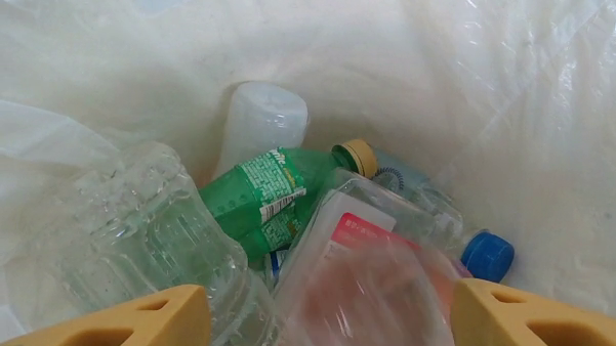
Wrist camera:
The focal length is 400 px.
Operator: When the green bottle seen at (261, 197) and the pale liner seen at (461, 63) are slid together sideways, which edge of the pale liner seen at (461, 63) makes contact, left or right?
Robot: left
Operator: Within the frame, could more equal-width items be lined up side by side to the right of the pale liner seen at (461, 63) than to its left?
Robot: no
